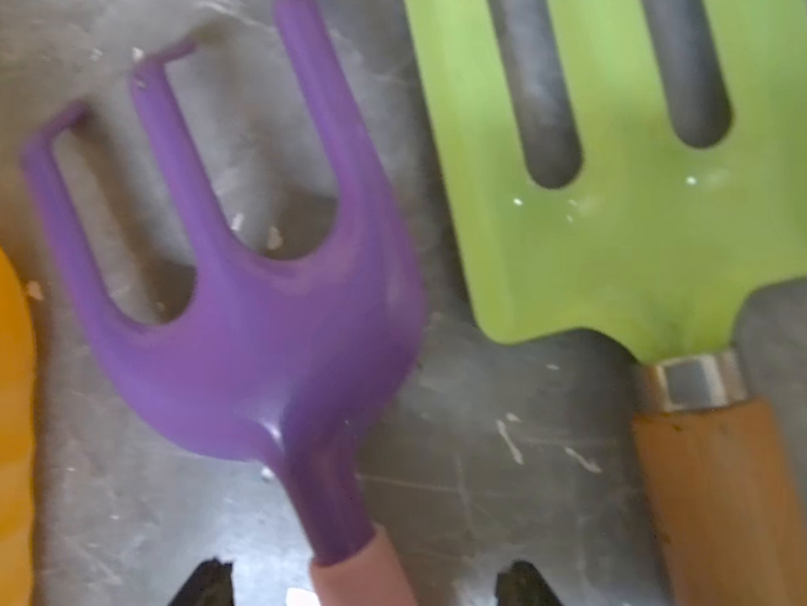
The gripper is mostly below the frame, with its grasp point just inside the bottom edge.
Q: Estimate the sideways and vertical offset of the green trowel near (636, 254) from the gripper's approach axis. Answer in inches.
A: To center the green trowel near (636, 254) on the tool axis, the gripper moves 2.2 inches to the right and 1.6 inches up.
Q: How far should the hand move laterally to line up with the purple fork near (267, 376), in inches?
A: Measured left/right from the fingertips, the purple fork near (267, 376) sits 0.6 inches to the left.
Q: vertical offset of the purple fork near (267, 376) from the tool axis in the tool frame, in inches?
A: The gripper's vertical error to the purple fork near (267, 376), expressed in its own frame, is 0.9 inches up.
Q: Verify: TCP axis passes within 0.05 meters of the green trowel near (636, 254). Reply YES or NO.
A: NO.
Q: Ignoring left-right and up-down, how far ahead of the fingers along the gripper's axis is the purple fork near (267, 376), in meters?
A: Along the tool axis, the purple fork near (267, 376) sits beyond the tool tip by 0.025 meters.
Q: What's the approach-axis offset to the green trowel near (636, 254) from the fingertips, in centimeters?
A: The remaining forward travel before the fingers are even with the green trowel near (636, 254) is 3.8 centimeters.
